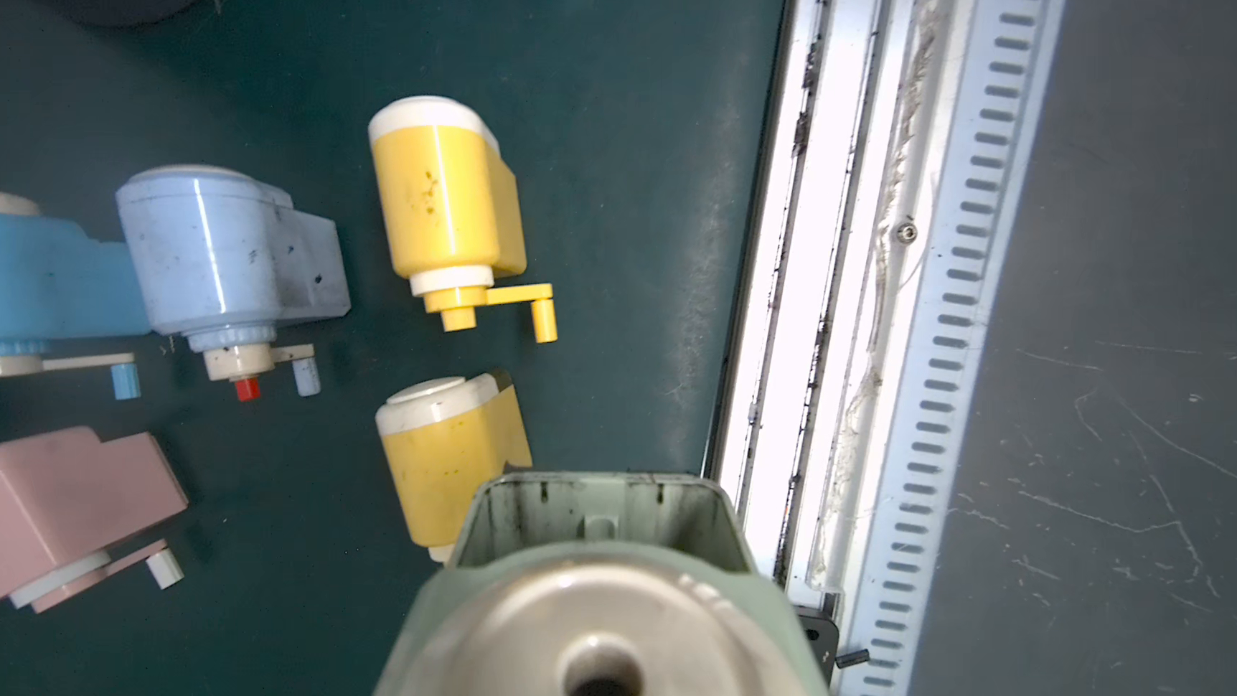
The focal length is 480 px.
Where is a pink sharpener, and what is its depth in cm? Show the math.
Position in the image: (43, 509)
Edges: (37, 436), (69, 598)
Span in pixels = √((69 − 37)² + (598 − 436)²) = 165 px
Actual span ≈ 7.6 cm
Depth = focal length × actual span ÷ span in pixels = 480 × 7.6 ÷ 165 = 22.1 cm
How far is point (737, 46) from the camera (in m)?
0.255
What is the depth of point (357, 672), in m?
0.303
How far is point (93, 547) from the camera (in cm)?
24.0
